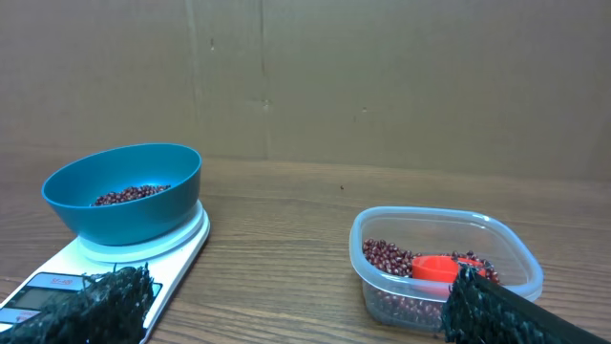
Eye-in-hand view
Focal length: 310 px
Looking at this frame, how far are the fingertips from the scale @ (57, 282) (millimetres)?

341mm

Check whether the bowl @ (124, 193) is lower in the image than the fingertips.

no

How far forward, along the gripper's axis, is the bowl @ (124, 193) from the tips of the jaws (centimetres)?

28.1cm

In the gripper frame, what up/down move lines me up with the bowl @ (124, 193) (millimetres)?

123mm down

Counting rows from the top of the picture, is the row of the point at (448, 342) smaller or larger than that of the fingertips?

larger

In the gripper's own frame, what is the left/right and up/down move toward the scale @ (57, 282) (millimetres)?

251mm to the left, then 162mm down

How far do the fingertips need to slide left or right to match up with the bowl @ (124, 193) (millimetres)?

235mm to the left

